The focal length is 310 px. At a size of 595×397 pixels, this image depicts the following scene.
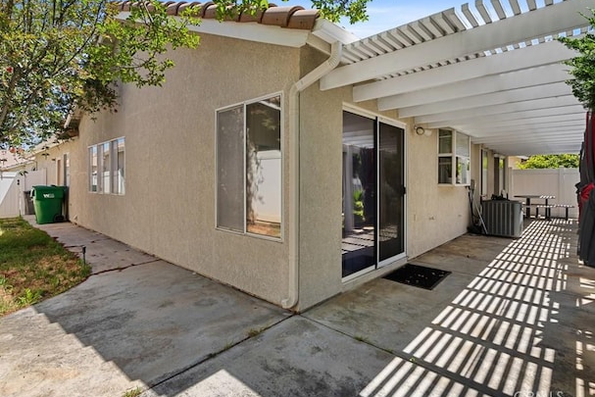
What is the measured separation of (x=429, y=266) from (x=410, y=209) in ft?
3.59

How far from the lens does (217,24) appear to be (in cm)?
395

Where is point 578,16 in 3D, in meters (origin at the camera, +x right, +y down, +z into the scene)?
(2.15, -1.39, 2.32)

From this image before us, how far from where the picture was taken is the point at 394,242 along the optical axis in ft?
18.1

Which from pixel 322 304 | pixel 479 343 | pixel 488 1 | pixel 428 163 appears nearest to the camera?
pixel 488 1

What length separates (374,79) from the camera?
4.27m

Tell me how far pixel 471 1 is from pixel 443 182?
5191 millimetres

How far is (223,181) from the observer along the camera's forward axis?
4.65 metres

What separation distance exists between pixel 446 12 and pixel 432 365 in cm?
297

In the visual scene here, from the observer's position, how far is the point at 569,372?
250 centimetres

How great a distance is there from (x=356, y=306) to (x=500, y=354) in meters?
1.53

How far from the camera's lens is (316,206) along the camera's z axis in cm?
386

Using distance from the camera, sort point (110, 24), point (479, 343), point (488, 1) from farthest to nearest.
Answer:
point (110, 24) → point (479, 343) → point (488, 1)

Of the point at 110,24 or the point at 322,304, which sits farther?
the point at 110,24

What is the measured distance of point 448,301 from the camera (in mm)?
3993

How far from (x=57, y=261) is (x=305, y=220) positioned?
205 inches

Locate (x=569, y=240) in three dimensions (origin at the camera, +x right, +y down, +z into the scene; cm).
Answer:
(705, 109, 791)

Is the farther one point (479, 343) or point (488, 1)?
point (479, 343)

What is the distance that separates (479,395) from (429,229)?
484 cm

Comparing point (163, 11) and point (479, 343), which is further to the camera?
point (163, 11)

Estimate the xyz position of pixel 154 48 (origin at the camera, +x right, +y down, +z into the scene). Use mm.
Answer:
(-2160, -2265, 4604)

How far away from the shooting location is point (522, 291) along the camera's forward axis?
431 cm

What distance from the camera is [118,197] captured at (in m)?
7.86
